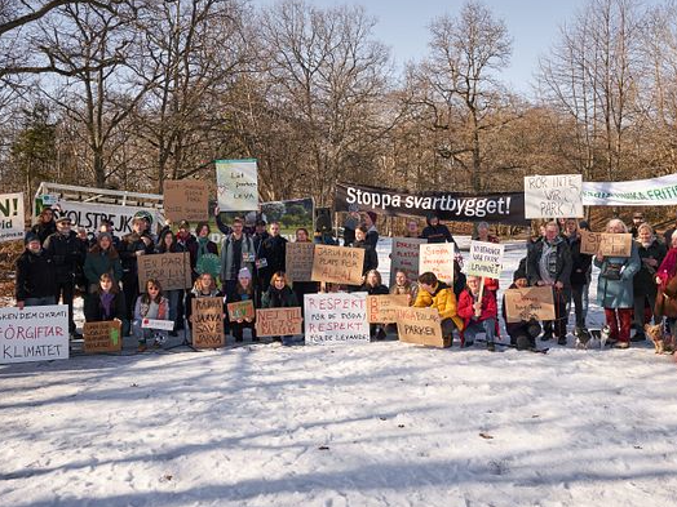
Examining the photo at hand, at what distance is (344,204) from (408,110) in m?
27.6

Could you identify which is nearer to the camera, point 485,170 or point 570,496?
point 570,496

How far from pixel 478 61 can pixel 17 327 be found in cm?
3325

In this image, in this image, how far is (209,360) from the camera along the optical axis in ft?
26.5

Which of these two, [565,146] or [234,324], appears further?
[565,146]

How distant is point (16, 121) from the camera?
1524 inches

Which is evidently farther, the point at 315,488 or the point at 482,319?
the point at 482,319

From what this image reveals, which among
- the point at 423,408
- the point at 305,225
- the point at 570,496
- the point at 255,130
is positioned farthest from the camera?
the point at 255,130

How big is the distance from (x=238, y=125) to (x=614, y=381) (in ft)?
76.6

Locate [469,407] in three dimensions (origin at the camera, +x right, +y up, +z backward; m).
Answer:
(1.33, -1.56, -5.87)

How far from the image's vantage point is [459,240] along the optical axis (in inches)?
1086

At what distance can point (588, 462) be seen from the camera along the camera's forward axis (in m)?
4.50

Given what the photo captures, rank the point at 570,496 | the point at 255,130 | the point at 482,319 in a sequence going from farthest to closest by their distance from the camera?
the point at 255,130 → the point at 482,319 → the point at 570,496

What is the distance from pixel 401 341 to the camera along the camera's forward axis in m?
8.90

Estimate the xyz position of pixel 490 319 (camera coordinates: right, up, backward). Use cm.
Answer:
(224, -97, -851)

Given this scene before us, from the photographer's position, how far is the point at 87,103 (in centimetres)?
2544

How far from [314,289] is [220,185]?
2.64 meters

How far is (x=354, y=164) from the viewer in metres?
38.9

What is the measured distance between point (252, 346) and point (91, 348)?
2284 mm

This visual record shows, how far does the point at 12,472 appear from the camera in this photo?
4621 mm

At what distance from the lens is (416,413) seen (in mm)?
5723

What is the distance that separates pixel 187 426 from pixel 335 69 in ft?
125

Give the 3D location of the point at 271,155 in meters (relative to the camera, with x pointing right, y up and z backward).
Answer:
(-3.46, 5.16, -31.01)
